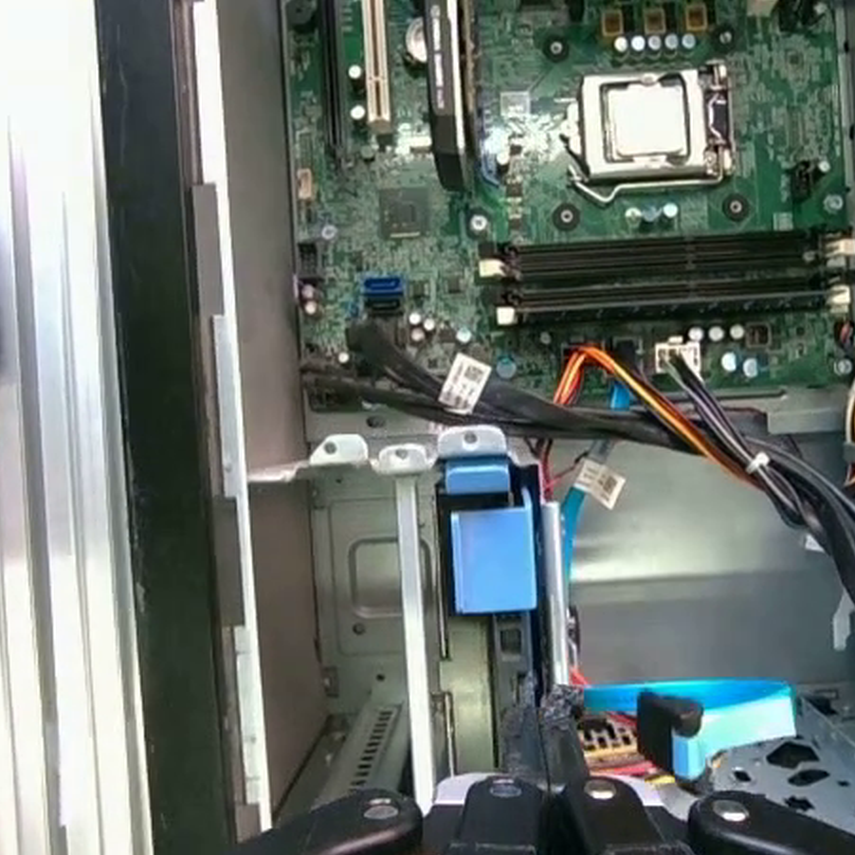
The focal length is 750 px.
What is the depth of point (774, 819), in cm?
10.5
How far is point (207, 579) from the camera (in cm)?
17.8
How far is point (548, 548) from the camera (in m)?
0.20
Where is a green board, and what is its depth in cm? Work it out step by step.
Pixel: (351, 198)
Endpoints: (296, 185), (846, 185)
Apparent size = 846 - 296 = 550 px
Actual size ~ 24.4 cm
Distance = focal length * actual size / apparent size = 750 * 24.4 / 550 = 33.3 cm
